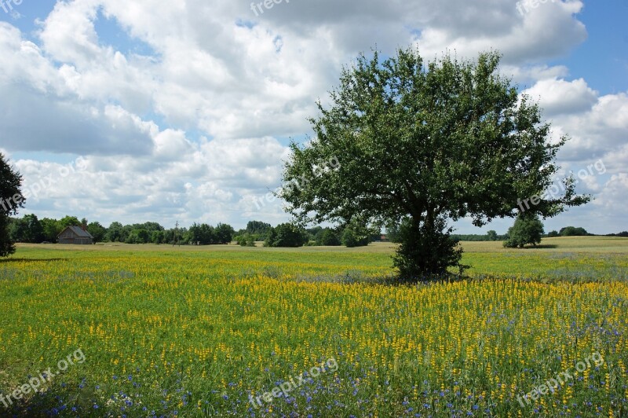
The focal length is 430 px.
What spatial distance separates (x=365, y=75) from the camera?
2428 cm

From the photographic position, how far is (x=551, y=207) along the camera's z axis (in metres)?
20.8

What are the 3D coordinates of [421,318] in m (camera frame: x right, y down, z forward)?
(3.07, 3.12, 12.31)

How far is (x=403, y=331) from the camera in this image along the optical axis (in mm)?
10797

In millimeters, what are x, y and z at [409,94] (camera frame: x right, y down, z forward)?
(5114, -6124, 23188)

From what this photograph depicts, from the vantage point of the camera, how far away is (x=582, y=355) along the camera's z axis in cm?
834

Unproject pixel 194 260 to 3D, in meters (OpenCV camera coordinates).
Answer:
(-12.90, 5.54, 46.59)

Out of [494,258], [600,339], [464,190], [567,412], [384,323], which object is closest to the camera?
[567,412]

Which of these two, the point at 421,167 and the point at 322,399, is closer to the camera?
the point at 322,399

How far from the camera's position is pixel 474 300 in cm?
1415

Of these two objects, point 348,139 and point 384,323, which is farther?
point 348,139

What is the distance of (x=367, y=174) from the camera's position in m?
20.7

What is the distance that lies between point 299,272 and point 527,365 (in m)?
21.8

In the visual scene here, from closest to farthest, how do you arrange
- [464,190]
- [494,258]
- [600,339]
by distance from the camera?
[600,339] → [464,190] → [494,258]

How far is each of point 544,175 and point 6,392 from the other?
74.8ft

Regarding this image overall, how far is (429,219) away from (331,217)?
5.22 metres

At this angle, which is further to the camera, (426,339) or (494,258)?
(494,258)

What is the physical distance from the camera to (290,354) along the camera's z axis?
9.52 meters

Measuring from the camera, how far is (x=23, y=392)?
7789 millimetres

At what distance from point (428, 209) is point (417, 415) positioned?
58.2 feet

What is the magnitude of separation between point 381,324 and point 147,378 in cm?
609

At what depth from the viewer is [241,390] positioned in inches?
296

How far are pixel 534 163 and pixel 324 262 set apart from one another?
1216 inches
